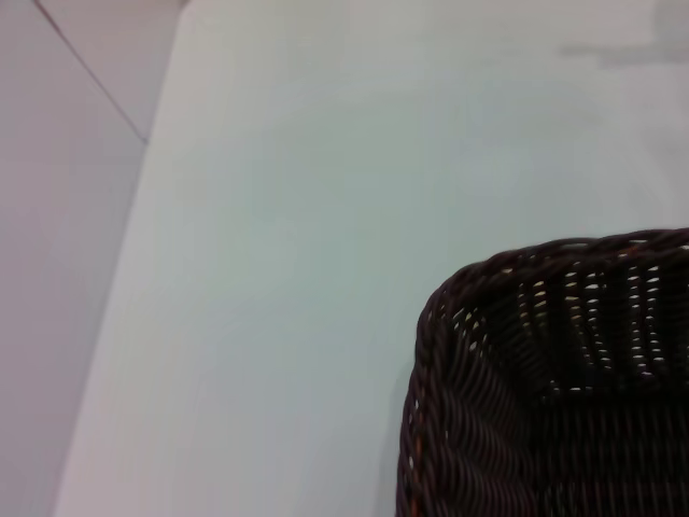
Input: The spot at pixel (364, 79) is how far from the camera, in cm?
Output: 59
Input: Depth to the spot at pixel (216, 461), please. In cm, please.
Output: 41
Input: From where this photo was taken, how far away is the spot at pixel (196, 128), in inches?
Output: 24
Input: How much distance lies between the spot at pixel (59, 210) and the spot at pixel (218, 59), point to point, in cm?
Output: 27
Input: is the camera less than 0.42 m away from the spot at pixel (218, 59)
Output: no
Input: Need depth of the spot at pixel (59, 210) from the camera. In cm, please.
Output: 48
